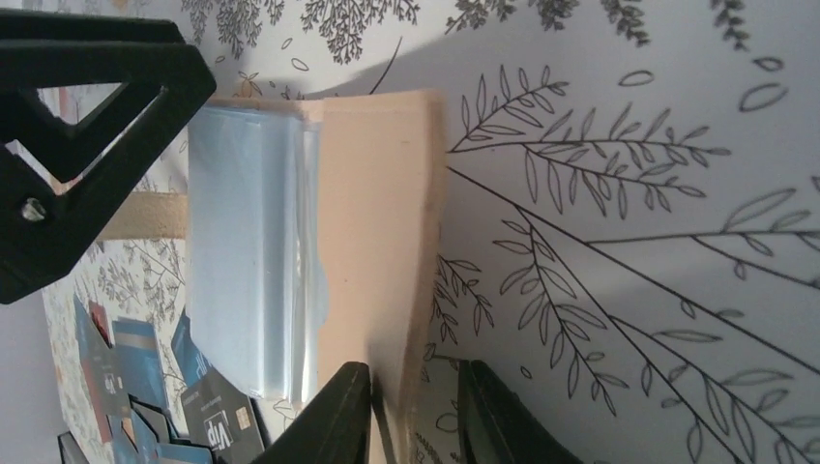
(1) Give the lateral move that would center the gripper on the black VIP card at [223, 427].
Solution: Left: 9.2 cm.
(2) Give the lateral move that would center the gripper on the beige card holder at [383, 168].
Solution: Left: 0.9 cm.
(3) Give the lateral move that would center the gripper on the blue VIP card at [134, 337].
Solution: Left: 19.3 cm.
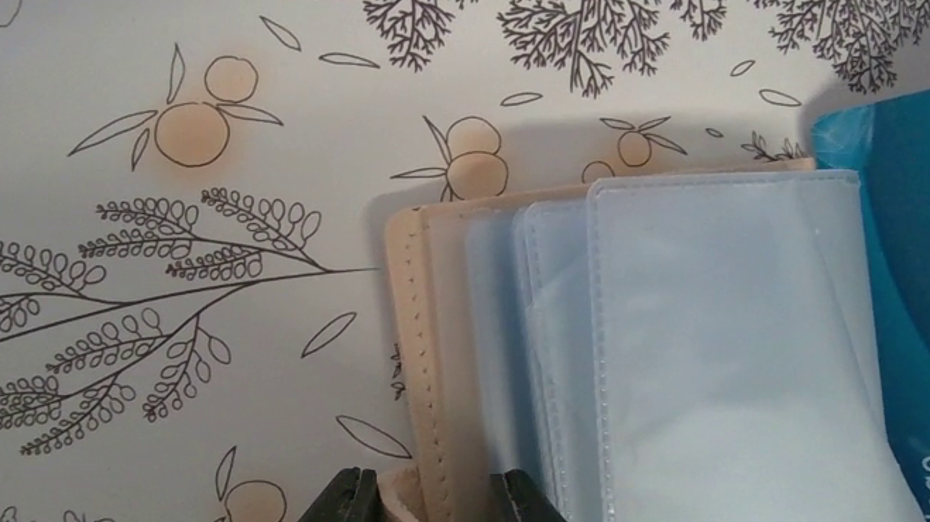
(4) Give the lateral move that would center the gripper on the blue VIP card at [929, 143].
Solution: Right: 8.2 cm.
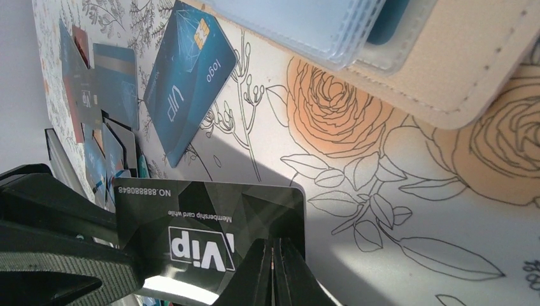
(5) Give the lateral move that would center the gripper on the blue card at [195, 58].
Solution: Left: 3.8 cm.
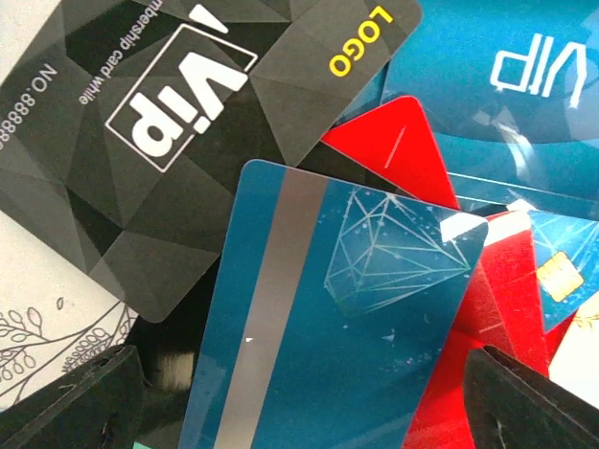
(6) Give the lateral move that would center the gripper on the blue chip card at [350, 258].
Solution: Right: 0.9 cm.
